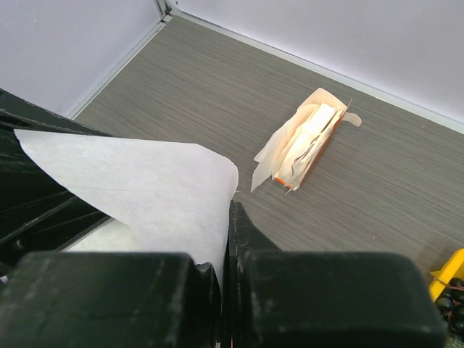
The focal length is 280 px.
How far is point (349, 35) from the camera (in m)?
0.541
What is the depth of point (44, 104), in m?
0.673
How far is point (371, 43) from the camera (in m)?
0.528
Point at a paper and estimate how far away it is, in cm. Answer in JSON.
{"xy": [168, 190], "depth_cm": 11.9}
